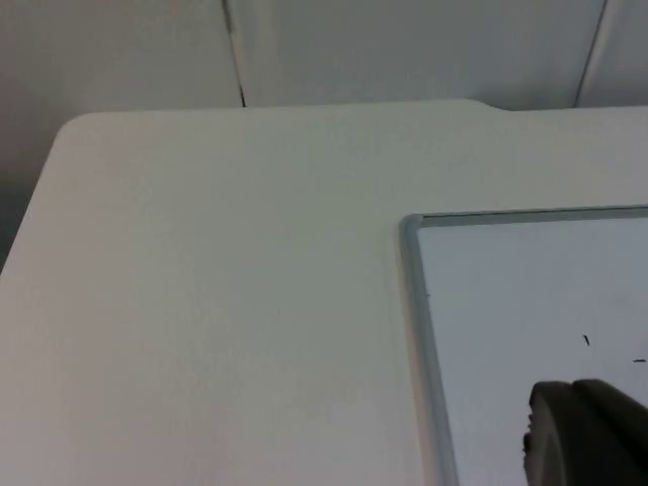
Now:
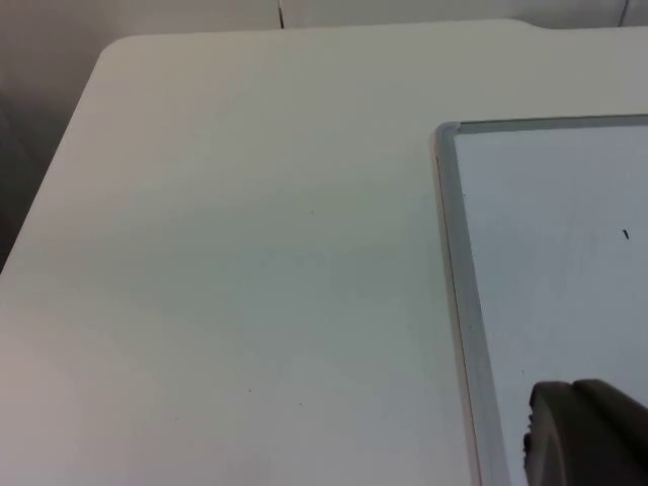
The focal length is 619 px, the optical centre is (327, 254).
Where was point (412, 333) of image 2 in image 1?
[379, 454]
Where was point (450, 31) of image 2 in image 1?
[411, 113]
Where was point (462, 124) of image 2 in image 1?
[424, 217]
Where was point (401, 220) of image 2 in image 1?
[366, 323]
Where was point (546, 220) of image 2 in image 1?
[508, 323]
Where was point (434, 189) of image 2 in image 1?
[399, 289]
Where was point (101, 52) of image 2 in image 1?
[59, 132]
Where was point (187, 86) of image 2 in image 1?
[149, 172]
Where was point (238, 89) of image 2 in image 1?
[201, 175]
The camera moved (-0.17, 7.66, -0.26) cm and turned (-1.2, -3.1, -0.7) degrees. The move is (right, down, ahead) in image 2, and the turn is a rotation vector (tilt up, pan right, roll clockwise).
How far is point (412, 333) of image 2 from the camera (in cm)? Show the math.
Match in image 1: (379, 454)
Lens distortion: small
Without the rotation = (379, 454) rotated by (1.2, 3.1, 0.7) degrees = (410, 442)
Parallax in y = 442 - 333 = 109 px
Pixels from centre = 442 - 254 = 188 px
Depth = (focal length * move down - pixels from centre * move ahead) / parallax = (619 * 7.66 - 188 * (-0.26)) / 109 = (4741.54 - (-48.88)) / 109 = 4790.42 / 109 = 43.9 cm
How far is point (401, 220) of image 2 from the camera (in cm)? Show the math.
Match in image 1: (366, 323)
Lens distortion: small
Without the rotation = (366, 323) rotated by (1.2, 3.1, 0.7) degrees = (399, 311)
Parallax in y = 311 - 220 = 91 px
Pixels from centre = 311 - 254 = 57 px
Depth = (focal length * move down - pixels from centre * move ahead) / parallax = (619 * 7.66 - 57 * (-0.26)) / 91 = (4741.54 - (-14.82)) / 91 = 4756.36 / 91 = 52.3 cm
